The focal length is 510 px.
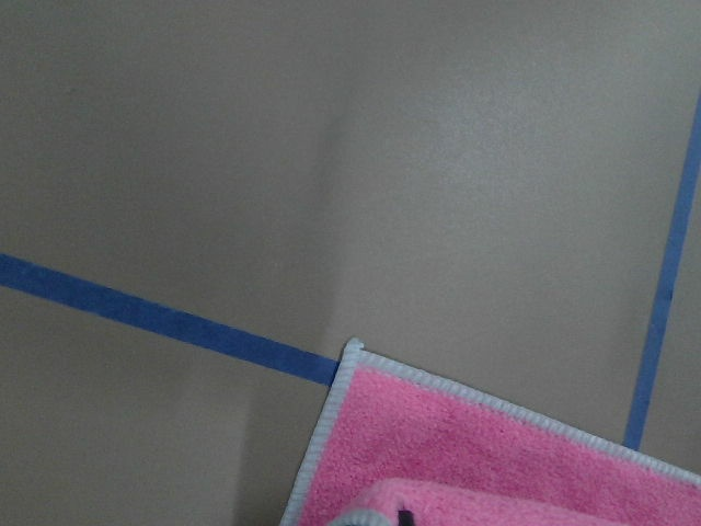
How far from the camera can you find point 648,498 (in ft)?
0.776

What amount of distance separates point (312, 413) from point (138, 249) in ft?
0.297

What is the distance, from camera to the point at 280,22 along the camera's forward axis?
0.203 metres

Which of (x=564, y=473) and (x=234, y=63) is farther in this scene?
(x=564, y=473)

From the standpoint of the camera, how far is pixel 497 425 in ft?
0.715

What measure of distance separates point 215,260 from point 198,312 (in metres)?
0.021

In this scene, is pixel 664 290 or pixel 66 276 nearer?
pixel 66 276

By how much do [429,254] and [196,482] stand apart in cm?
12.7

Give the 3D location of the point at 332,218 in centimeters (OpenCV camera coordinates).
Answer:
(-0.7, -1.9, 20.6)

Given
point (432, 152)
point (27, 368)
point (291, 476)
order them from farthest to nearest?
point (432, 152), point (291, 476), point (27, 368)

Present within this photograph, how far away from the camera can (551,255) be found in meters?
0.232

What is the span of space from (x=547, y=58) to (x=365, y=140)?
10.0 cm

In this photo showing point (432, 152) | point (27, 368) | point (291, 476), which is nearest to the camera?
point (27, 368)

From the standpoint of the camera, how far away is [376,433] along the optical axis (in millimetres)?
203

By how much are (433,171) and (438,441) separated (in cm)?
11.3

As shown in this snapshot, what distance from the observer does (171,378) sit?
18.6 cm

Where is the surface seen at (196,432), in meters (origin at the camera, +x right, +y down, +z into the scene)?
(-0.057, 0.062, 0.188)

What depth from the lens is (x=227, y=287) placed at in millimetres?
193

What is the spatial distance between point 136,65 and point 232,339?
10.8 cm

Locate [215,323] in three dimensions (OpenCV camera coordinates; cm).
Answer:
(-5.1, 2.2, 19.1)

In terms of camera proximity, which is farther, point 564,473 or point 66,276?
point 564,473

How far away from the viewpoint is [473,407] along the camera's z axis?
216 mm

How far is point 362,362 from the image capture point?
0.205 meters
